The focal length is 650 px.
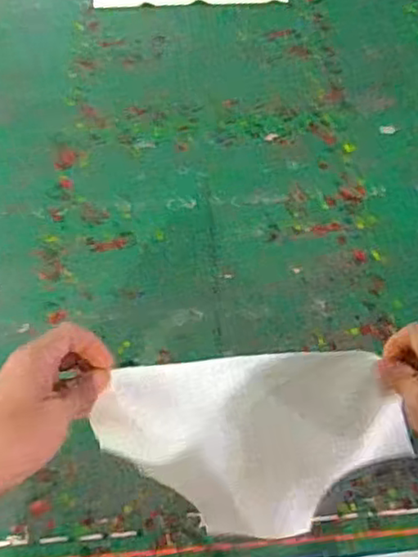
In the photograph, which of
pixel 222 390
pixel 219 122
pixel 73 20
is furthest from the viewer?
pixel 73 20

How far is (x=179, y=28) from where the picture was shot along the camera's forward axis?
0.922m

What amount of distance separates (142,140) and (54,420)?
0.439 metres

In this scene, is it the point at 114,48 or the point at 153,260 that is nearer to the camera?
the point at 153,260

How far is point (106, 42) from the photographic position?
91.2 centimetres

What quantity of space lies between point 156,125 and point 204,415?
0.422m

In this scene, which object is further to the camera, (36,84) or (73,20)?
(73,20)

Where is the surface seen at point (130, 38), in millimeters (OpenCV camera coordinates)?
(-114, -347, 915)

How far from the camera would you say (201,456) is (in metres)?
0.538

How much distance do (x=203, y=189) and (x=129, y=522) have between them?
376mm

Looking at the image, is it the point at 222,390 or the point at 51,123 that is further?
the point at 51,123

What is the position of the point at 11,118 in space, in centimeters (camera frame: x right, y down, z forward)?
(-25.9, -21.0, 83.7)

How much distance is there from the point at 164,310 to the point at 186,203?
5.67 inches

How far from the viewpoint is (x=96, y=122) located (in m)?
0.825

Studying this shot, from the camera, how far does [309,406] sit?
580 mm

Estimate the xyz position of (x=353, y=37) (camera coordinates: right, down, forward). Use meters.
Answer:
(0.210, -0.350, 0.919)

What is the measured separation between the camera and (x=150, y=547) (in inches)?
22.33

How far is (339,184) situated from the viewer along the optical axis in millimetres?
781

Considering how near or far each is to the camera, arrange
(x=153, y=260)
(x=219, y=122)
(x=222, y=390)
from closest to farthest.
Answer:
1. (x=222, y=390)
2. (x=153, y=260)
3. (x=219, y=122)

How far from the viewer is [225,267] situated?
71.8 cm

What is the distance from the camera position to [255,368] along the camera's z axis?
0.563 meters

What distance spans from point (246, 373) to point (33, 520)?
0.227 metres

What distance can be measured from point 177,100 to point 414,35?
0.362 m
